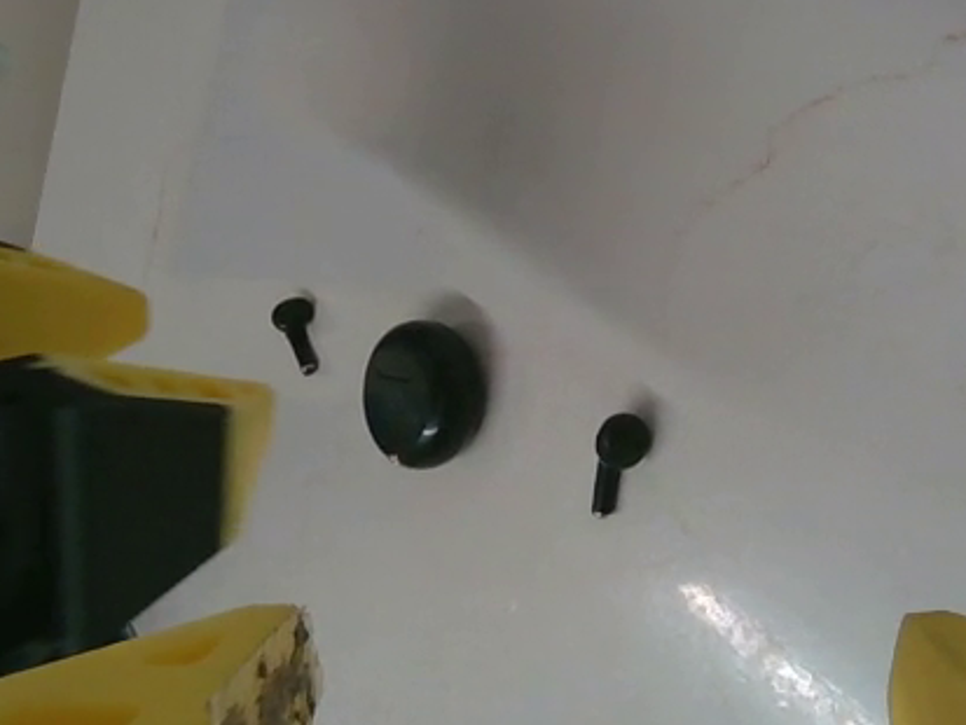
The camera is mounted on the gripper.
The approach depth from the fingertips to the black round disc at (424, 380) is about 0.183 m.
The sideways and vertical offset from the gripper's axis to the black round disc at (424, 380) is 0.056 m to the left and 0.075 m down.
